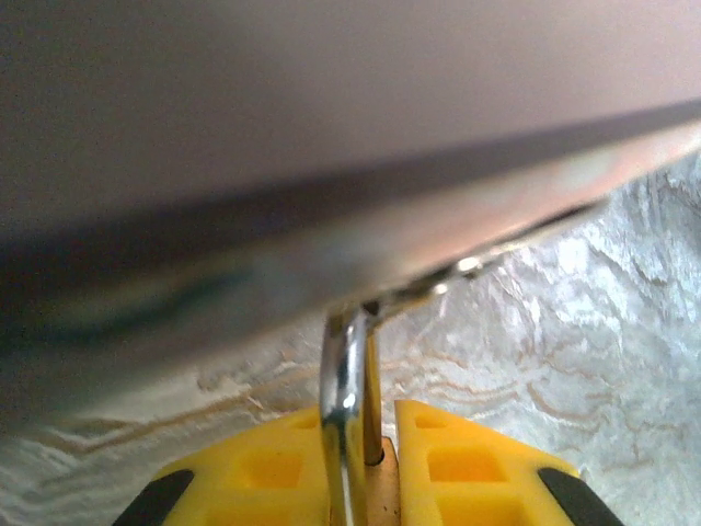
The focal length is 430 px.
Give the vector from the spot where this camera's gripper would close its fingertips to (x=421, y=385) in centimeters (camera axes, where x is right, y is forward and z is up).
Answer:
(2.0, 3.5, -0.2)

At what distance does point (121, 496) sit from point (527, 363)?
0.133 meters

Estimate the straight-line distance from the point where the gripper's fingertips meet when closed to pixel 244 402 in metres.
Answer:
0.026

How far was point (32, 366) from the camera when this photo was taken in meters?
0.086

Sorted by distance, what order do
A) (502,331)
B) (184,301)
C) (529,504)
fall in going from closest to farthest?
(529,504), (184,301), (502,331)

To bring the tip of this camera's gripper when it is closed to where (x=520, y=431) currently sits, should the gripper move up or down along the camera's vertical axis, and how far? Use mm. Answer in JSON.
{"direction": "down", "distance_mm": 25}

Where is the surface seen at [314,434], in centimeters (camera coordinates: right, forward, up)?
(-0.6, 7.4, -3.0)

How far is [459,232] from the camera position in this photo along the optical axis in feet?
0.473

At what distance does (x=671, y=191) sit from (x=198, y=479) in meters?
0.289

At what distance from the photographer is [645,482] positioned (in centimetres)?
19.3

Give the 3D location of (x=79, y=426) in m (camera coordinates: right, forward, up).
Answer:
(-0.050, 0.079, -0.030)

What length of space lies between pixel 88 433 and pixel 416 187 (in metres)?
0.106

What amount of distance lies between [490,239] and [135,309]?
0.114 meters

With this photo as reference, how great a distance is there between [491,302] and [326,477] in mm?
99

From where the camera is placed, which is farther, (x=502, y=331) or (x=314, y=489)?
(x=502, y=331)

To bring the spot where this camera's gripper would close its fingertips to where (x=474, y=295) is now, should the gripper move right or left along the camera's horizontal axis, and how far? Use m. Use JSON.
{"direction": "right", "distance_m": 0.041}

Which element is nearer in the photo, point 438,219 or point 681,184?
point 438,219

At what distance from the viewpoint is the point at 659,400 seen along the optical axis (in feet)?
0.685

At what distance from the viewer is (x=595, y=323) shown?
0.607 ft

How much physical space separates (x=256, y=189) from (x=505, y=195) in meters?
0.093

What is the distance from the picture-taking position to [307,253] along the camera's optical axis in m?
0.116

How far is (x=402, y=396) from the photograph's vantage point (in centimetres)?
12.3

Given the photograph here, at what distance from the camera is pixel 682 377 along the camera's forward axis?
0.745 feet

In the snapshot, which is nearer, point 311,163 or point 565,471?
point 565,471

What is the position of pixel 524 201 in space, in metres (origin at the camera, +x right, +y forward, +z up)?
(0.066, 0.162, 0.023)

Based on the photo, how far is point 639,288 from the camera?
8.31 inches

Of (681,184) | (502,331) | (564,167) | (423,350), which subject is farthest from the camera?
(681,184)
